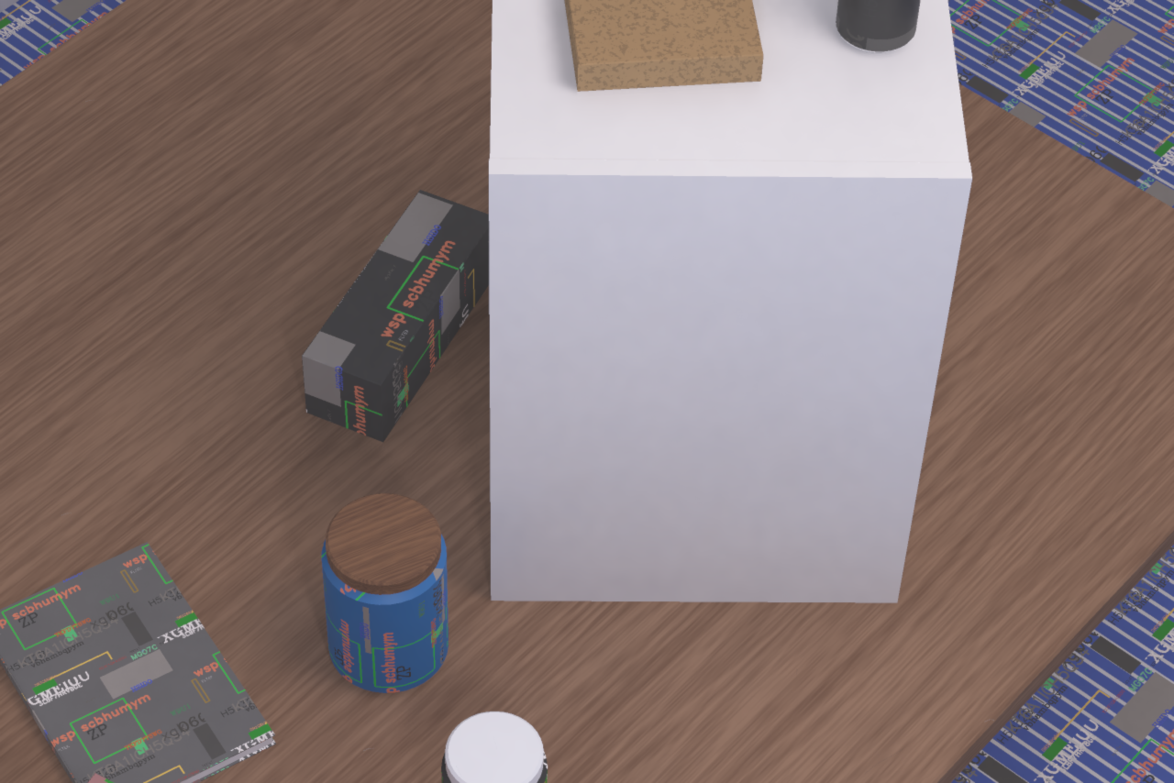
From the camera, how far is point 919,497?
7.365 ft

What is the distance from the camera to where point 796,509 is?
2091 millimetres

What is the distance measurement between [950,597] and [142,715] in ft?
1.983

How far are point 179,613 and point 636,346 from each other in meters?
0.431

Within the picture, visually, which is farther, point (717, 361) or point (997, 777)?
point (997, 777)

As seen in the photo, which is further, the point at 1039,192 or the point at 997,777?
the point at 997,777

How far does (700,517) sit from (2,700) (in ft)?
1.712

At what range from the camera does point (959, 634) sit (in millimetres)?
2162

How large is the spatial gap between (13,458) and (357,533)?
1.160 feet

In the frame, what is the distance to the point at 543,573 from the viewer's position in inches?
84.53

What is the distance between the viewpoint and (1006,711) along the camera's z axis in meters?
2.128

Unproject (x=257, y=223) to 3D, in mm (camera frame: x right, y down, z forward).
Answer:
(-274, -140, 2416)

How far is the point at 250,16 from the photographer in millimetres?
2577

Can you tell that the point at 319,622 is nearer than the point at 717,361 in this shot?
No

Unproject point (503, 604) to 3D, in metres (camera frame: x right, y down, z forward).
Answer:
(-0.063, 0.159, 2.170)

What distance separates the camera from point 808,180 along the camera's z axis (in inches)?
72.13

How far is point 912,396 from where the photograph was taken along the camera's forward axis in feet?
6.547
